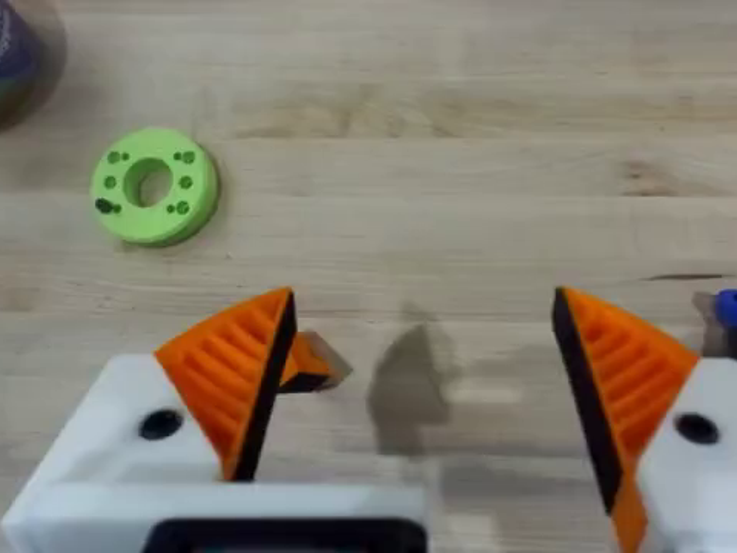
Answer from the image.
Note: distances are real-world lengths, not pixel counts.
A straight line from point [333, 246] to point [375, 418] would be 13 cm long.
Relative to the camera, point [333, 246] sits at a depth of 41 cm.
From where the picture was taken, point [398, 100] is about 43 cm away.
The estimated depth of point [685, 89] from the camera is 39 cm.
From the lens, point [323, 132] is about 43 cm away.
